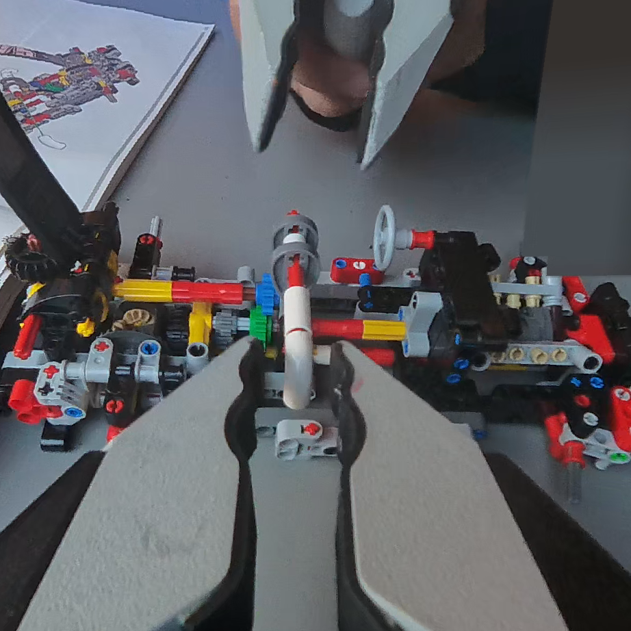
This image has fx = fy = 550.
The z-distance from the camera to the white tube located at <296, 330> is 15.5 cm.
As far as I can tell, the spot at <79, 305> is 17.1 cm from the camera.
The camera is separated from the spot at <546, 603> by 6.6 cm.
Measured from the camera, the spot at <299, 127> is 35.1 cm away.
Comparing the spot at <232, 549> with the spot at <261, 285>, the nearer to the camera is the spot at <232, 549>.
